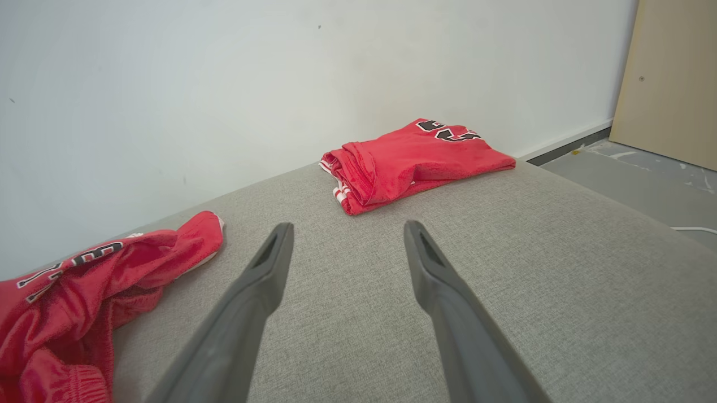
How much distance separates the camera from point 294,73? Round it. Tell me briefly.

Point 294,73 has a depth from the camera of 23 in.

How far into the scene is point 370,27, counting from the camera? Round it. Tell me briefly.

The z-distance from the camera to point 370,27 is 24 in.

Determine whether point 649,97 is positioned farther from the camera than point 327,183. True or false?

True

